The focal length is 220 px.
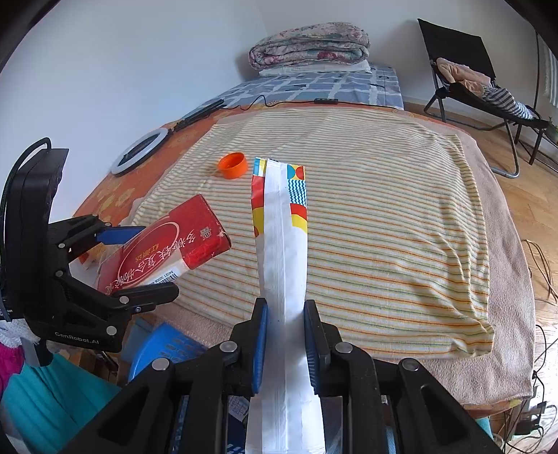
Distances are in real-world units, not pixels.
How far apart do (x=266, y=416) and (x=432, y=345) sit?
0.150 meters

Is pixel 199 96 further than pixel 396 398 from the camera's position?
Yes

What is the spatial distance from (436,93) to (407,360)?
131.8 centimetres

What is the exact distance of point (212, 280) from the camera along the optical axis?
233mm

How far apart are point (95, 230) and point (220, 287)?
0.491ft

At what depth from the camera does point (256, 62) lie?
113.1cm

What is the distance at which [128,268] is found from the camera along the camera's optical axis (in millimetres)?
150

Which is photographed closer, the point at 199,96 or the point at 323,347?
the point at 323,347

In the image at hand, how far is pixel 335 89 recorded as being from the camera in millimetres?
744

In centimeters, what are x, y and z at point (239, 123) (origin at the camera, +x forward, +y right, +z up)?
(50.2, -9.7, 25.5)

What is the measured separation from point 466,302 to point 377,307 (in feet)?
0.322

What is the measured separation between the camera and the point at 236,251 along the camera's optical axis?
0.252 meters

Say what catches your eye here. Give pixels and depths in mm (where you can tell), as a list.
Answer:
- long white snack pouch (280, 230): 129 mm
- blue basket (161, 346)
- folded quilt (309, 45)
- folding chair (473, 64)
- ring light (139, 150)

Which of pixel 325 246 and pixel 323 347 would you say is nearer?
pixel 323 347

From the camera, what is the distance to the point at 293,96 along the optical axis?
29.33 inches

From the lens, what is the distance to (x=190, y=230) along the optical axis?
0.161 m

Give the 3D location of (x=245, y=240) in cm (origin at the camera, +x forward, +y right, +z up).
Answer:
(25.9, -3.9, -1.5)

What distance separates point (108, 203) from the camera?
1.596 feet
